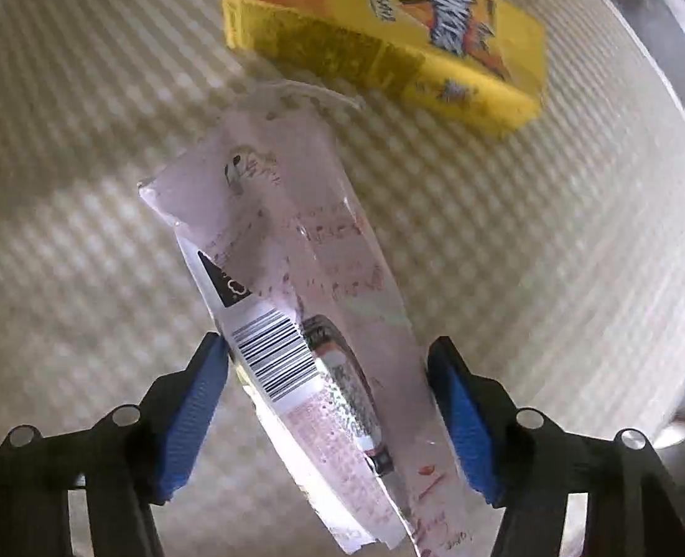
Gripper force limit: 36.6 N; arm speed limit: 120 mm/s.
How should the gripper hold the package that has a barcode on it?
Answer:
Gently, without crushing it
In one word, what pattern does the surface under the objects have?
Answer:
Checkered
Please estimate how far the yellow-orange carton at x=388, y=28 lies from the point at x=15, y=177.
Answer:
16.4 cm
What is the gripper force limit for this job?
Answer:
The gripper force limit is 36.6 N.
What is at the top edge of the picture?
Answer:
It is a yellow box with printed graphics on it.
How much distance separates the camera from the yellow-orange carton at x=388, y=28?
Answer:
11.1 cm
